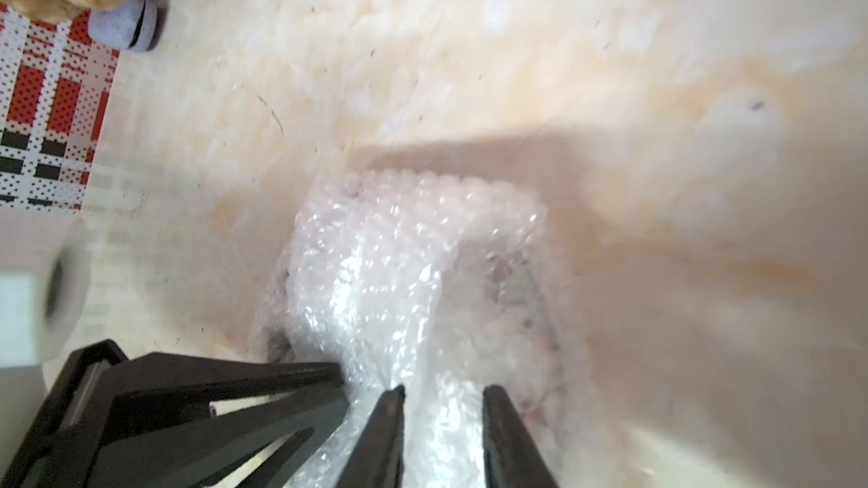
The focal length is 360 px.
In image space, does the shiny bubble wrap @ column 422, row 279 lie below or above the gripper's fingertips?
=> above
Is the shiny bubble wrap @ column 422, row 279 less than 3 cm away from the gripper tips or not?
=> no
